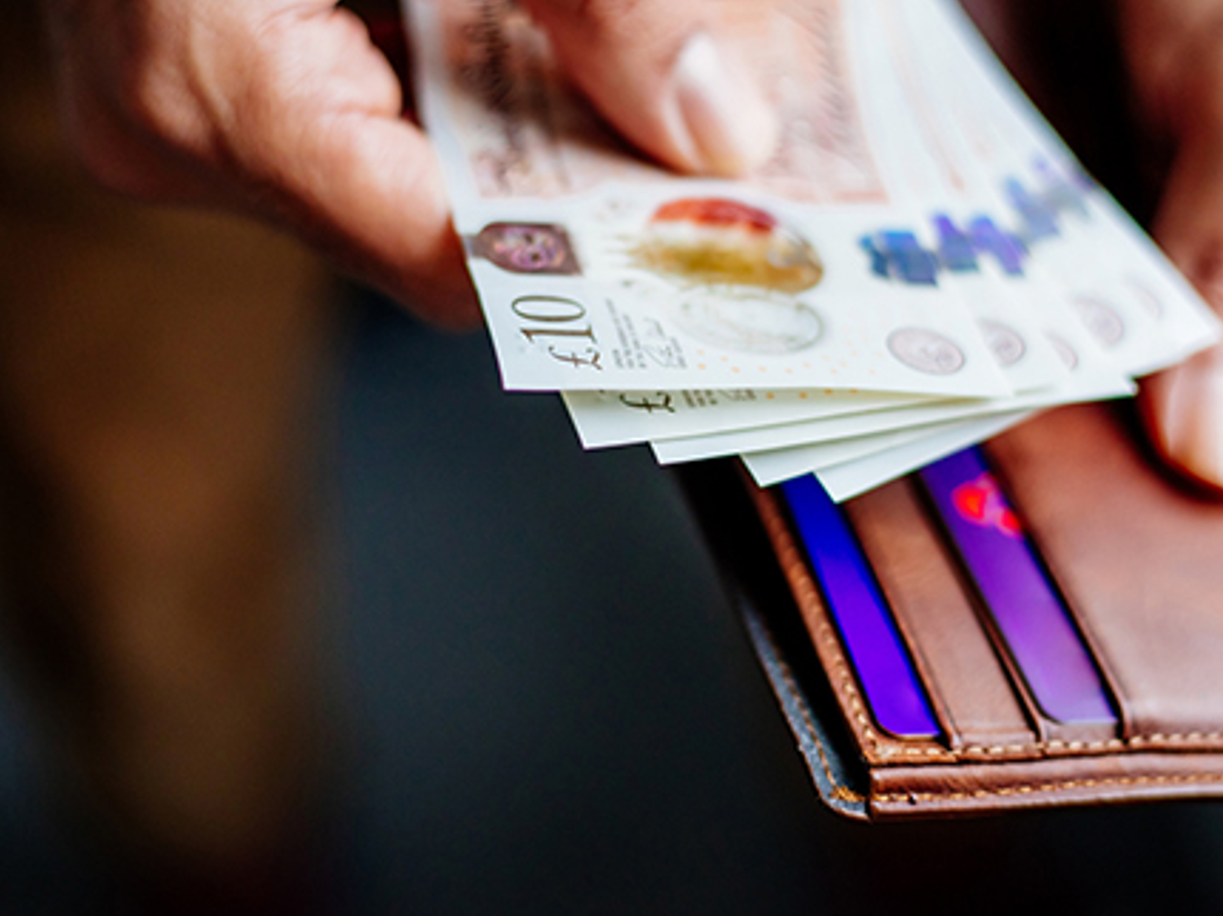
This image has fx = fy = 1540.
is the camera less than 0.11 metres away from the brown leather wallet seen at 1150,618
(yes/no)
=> no
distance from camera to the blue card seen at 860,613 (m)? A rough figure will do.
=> The blue card seen at 860,613 sits about 0.22 metres away.
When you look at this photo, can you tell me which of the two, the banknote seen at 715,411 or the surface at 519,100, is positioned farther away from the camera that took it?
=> The surface at 519,100, by depth.
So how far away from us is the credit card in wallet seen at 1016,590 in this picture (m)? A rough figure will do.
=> The camera is 0.24 metres from the credit card in wallet seen at 1016,590.
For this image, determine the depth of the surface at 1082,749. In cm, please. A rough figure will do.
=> The camera is 22 centimetres from the surface at 1082,749.
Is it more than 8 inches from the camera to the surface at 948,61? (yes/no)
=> yes
